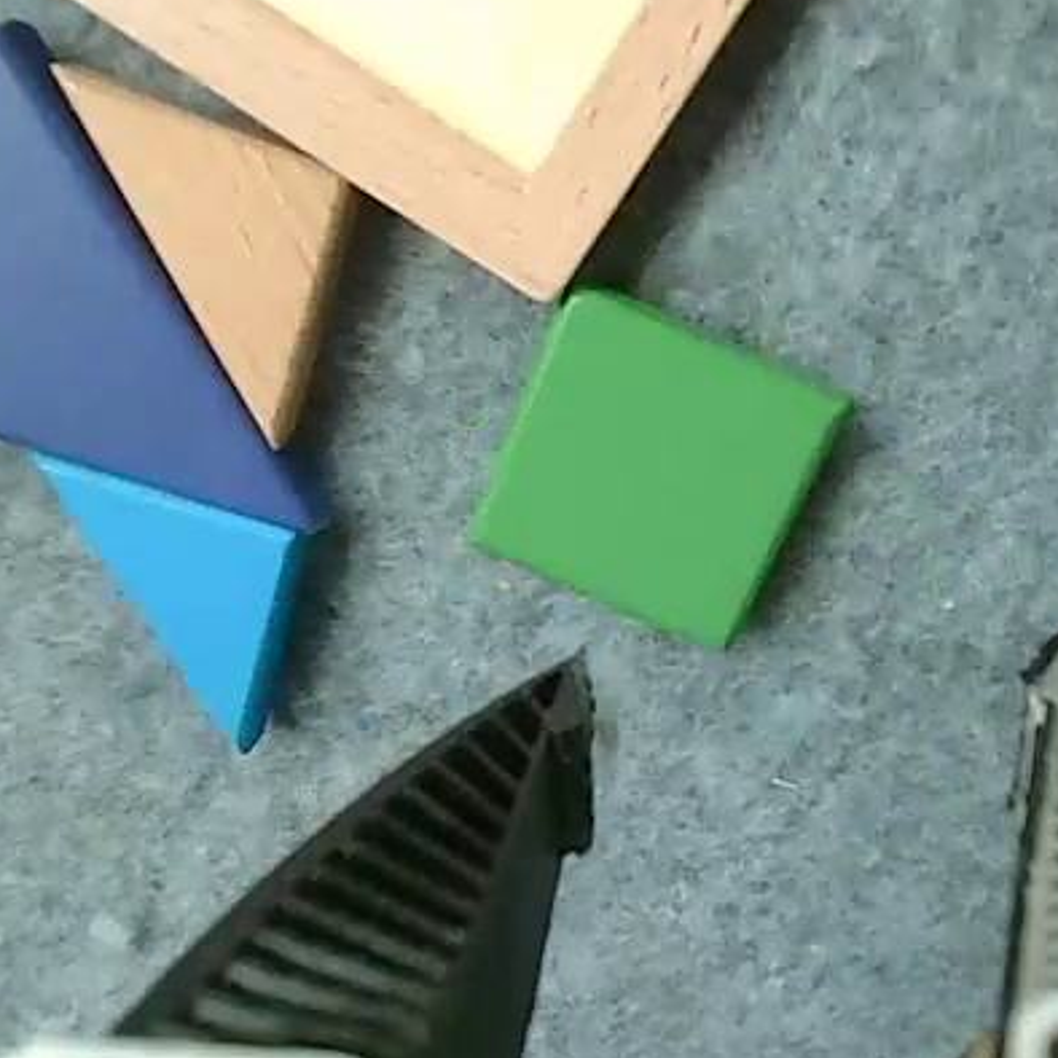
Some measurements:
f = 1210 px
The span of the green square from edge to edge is thirty-five millimetres.
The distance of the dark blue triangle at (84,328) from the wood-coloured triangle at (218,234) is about twenty millimetres.
